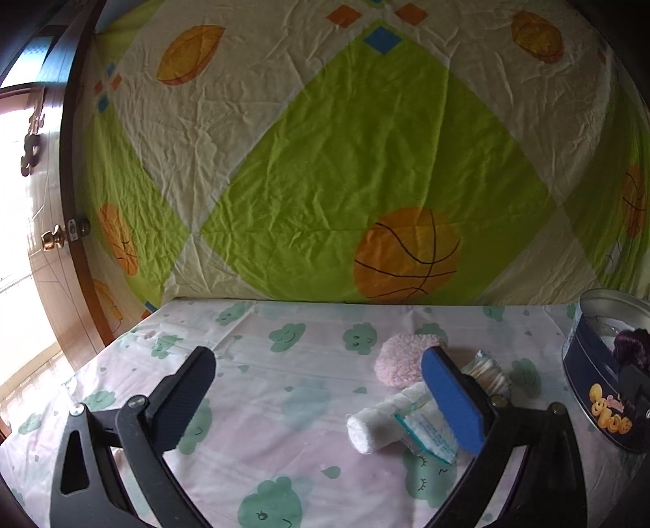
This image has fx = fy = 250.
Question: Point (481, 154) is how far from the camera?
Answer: 0.224 m

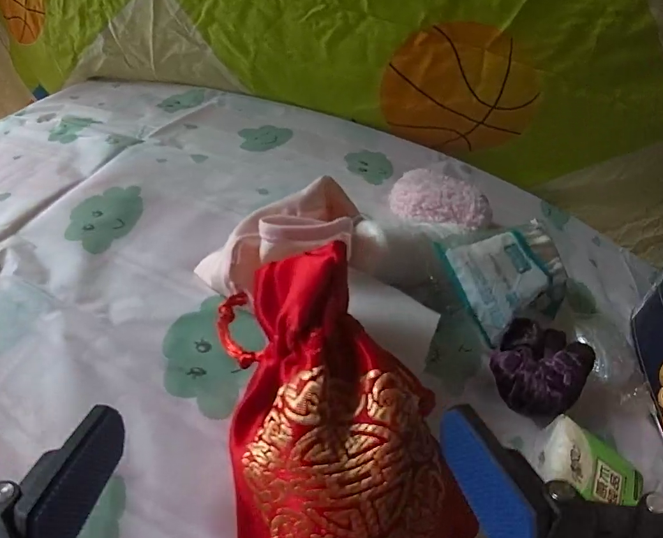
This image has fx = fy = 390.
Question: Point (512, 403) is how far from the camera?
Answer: 0.169 m

